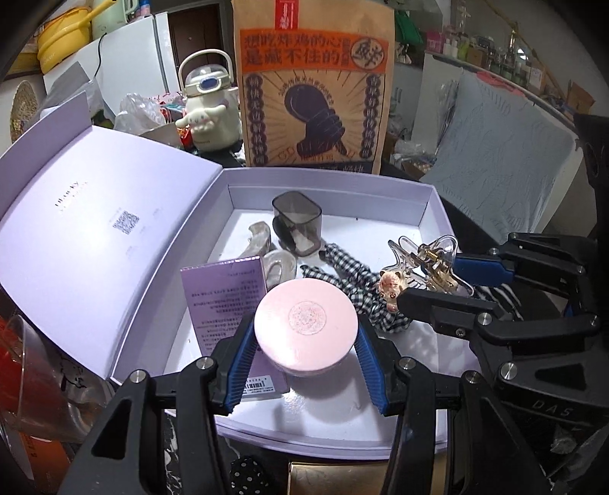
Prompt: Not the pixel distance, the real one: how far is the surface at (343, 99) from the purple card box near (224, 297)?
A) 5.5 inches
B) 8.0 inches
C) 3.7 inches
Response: B

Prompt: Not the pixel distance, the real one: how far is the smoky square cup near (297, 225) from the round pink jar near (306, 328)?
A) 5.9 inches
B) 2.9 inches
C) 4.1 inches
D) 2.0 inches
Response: C

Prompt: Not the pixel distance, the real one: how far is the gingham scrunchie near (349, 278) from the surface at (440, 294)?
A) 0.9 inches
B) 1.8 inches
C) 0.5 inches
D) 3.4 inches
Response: D

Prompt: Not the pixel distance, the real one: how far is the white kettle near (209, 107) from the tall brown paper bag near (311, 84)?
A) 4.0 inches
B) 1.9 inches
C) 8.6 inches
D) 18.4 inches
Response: C

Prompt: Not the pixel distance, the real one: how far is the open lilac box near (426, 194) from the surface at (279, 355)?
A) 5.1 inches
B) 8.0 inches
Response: B

